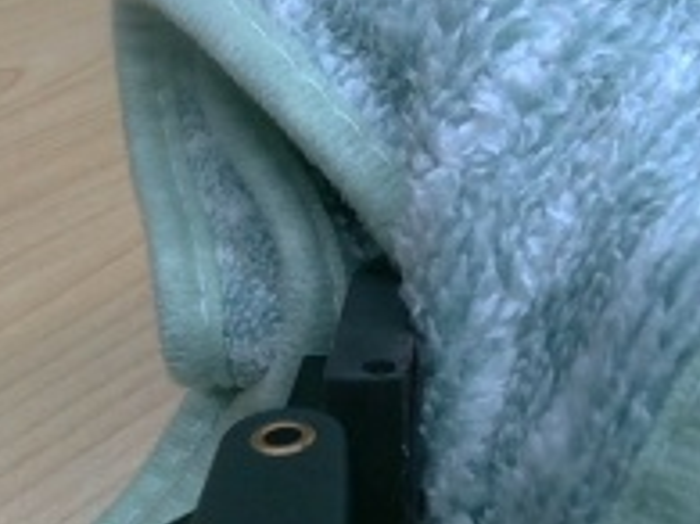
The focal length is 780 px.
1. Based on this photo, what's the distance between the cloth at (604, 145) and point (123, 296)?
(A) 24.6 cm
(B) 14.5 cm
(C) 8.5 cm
(B) 14.5 cm
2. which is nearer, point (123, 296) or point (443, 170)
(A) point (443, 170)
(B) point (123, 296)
(A) point (443, 170)
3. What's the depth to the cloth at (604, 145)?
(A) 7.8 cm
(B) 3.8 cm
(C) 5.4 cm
(A) 7.8 cm
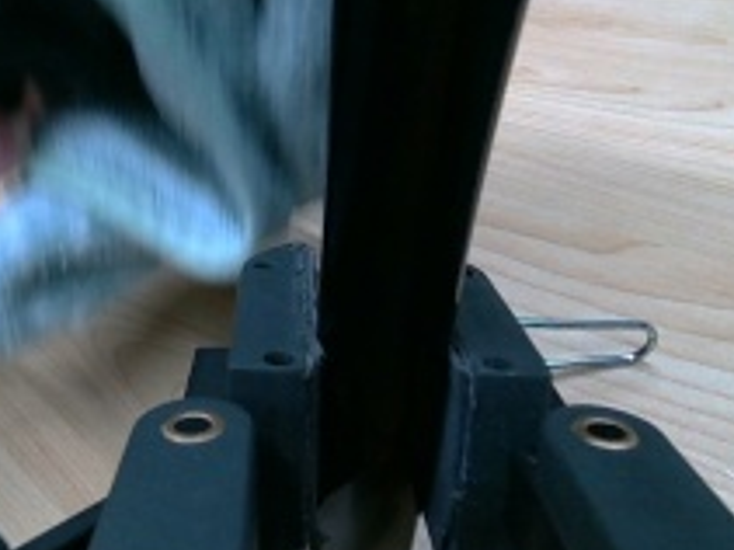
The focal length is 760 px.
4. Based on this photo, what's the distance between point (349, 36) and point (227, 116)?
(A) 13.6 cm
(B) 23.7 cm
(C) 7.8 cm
(C) 7.8 cm
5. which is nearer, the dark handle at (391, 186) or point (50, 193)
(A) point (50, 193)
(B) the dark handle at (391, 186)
(B) the dark handle at (391, 186)
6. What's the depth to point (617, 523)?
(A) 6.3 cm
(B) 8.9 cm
(A) 6.3 cm
